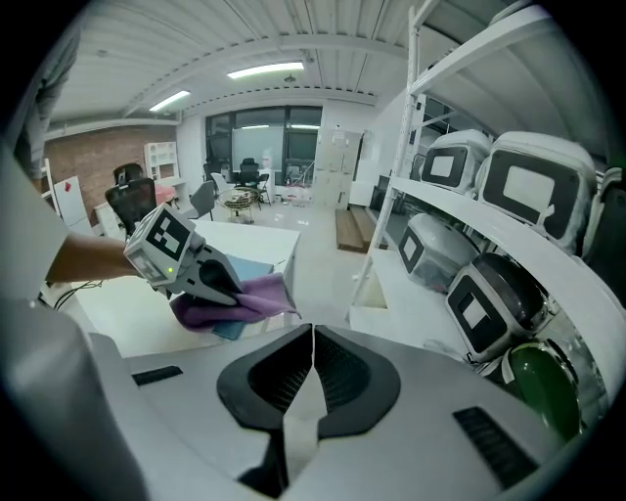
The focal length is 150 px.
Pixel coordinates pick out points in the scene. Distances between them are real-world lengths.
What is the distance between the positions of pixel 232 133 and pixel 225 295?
4966 mm

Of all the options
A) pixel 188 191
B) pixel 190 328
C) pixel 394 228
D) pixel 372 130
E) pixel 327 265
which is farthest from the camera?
pixel 188 191

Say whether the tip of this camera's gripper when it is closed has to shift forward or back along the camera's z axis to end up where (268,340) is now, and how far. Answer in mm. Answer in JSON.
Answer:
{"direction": "back", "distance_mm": 25}

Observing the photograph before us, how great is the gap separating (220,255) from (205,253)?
0.099 feet

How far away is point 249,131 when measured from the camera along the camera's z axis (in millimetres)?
3120

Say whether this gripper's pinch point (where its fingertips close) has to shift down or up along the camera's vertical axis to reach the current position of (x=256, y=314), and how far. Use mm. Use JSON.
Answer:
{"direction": "down", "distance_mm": 61}

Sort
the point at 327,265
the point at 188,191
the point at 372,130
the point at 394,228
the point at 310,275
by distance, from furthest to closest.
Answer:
the point at 188,191 → the point at 372,130 → the point at 394,228 → the point at 327,265 → the point at 310,275

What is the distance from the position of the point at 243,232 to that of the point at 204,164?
452.8cm

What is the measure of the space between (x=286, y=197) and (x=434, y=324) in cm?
400.4

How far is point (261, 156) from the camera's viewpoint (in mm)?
3452

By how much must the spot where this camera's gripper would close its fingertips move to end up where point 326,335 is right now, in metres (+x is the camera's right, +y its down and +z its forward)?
(0.015, 0.001, -0.017)

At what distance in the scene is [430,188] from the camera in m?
0.328

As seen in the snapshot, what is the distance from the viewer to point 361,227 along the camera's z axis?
2.366 meters

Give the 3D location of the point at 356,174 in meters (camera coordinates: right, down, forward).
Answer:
(0.986, -1.835, 3.146)

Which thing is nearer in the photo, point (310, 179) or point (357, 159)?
point (357, 159)

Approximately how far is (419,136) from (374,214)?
2474 millimetres

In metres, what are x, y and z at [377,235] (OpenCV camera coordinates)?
(0.324, -0.092, 0.727)

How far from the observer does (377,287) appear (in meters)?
1.038

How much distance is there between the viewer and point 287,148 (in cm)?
335.3

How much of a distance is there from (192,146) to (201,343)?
5520mm

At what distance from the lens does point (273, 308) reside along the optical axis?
0.851ft

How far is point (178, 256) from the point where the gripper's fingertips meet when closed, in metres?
0.180

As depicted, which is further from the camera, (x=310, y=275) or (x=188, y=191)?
(x=188, y=191)

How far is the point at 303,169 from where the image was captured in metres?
3.602

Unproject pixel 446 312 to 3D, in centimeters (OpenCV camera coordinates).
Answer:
(49.1, 22.1, 41.8)

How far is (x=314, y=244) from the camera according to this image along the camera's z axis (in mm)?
2119

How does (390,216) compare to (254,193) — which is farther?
(390,216)
